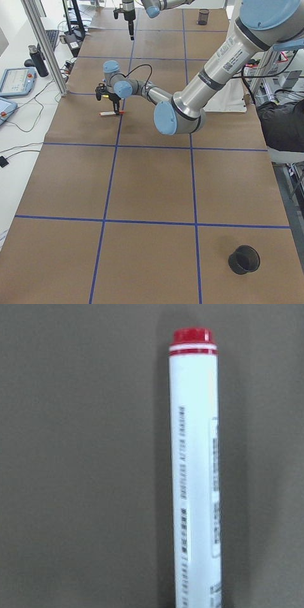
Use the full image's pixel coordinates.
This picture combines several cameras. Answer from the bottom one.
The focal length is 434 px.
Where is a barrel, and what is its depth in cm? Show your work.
Pixel: (194, 478)
Opposite edges: (172, 478), (219, 476)
Apparent size = √((219 - 172)² + (478 - 476)²) = 47 px
Actual size ≈ 1.5 cm
Depth = focal length · actual size / apparent size = 434 · 1.5 / 47 = 13.9 cm
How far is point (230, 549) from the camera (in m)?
0.152
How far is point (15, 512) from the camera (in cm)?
15.3
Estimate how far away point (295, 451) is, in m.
0.153
